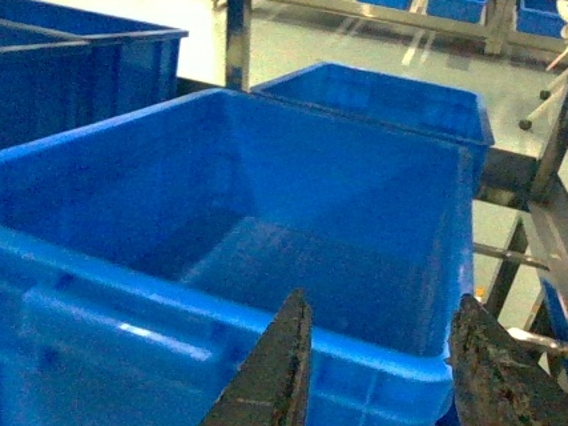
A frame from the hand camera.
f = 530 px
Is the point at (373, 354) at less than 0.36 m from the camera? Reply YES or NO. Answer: YES
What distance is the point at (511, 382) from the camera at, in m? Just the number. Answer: 0.073
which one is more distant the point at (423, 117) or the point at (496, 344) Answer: point at (423, 117)
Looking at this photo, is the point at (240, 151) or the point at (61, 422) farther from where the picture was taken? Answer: point at (240, 151)
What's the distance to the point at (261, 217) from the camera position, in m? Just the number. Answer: 0.711
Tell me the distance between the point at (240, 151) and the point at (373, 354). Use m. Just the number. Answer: 0.480
